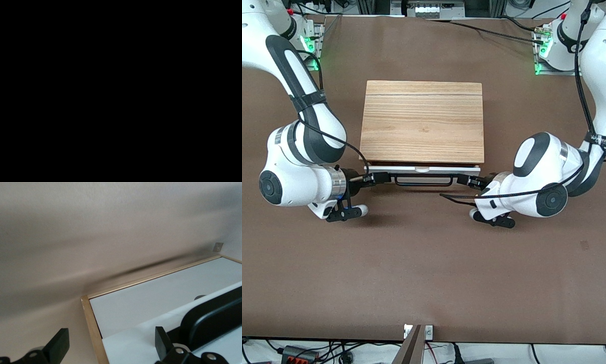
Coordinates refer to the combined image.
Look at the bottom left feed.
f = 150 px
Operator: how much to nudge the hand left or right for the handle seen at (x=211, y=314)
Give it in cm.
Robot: 10.3 centimetres right, approximately.
